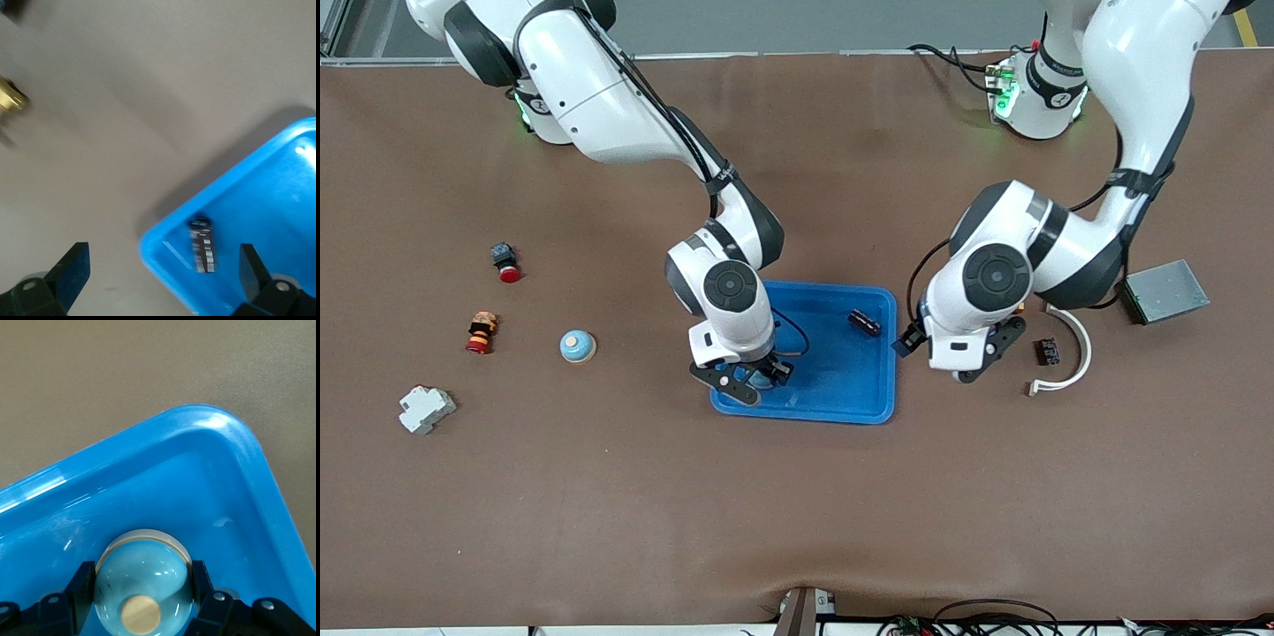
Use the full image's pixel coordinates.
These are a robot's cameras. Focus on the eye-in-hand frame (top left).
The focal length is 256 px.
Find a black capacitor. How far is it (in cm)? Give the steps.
Pixel: (202, 245)
Endpoints: (197, 216), (208, 272)
Size in pixels = √((208 − 197)² + (272 − 216)²) = 57 px
Actual size ≈ 6.7 cm
Depth = focal length × actual size ÷ size in pixels = 256 × 6.7 ÷ 57 = 30.1 cm
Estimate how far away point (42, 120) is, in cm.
30.6
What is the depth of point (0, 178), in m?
0.339
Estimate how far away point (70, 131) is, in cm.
30.5
